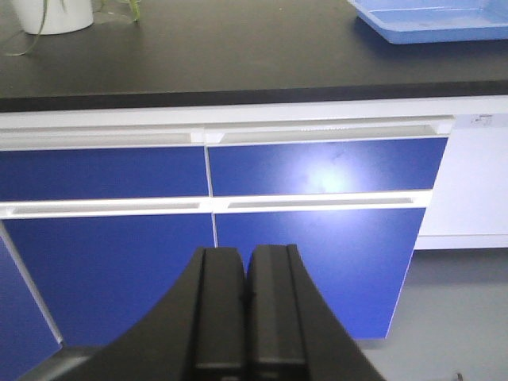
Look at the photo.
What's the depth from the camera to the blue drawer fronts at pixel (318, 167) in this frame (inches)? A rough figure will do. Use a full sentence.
In this image, the depth of the blue drawer fronts at pixel (318, 167) is roughly 25 inches.

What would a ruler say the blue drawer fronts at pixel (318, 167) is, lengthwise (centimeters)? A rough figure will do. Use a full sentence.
Physically, the blue drawer fronts at pixel (318, 167) is about 37 centimeters in length.

